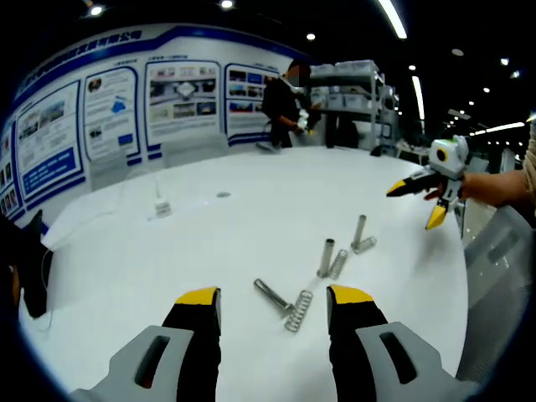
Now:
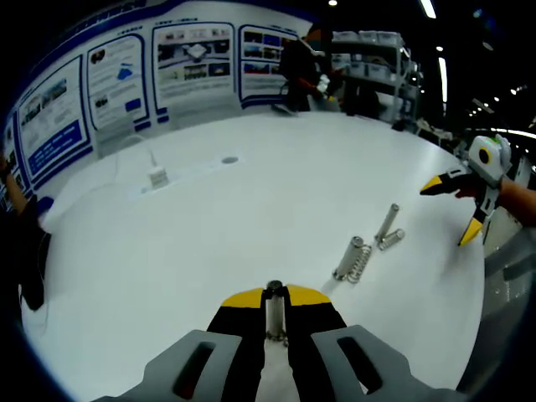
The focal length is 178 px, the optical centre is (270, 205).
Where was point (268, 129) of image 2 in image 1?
[254, 166]
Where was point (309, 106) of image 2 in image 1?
[291, 142]
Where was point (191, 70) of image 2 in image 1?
[180, 109]
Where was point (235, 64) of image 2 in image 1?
[221, 103]
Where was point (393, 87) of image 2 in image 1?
[369, 115]
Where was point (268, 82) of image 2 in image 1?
[252, 120]
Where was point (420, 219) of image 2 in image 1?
[393, 227]
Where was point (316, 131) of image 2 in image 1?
[298, 165]
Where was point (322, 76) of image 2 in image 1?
[302, 112]
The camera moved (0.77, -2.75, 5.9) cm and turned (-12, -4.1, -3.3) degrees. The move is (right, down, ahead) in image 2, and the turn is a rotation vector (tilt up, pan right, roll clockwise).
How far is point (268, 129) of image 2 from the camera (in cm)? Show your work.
In image 1: (254, 166)
Lens distortion: small
Corrected for the turn = (254, 166) rotated by (12, 4.1, 3.3) degrees = (270, 124)
Shift in y = 124 - 129 = -5 px, too small to triangulate
Estimated depth ≈ 65.6 cm
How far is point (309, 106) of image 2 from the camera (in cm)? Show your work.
In image 1: (291, 142)
Lens distortion: too large to triangulate
Estimated depth ≈ 122.7 cm
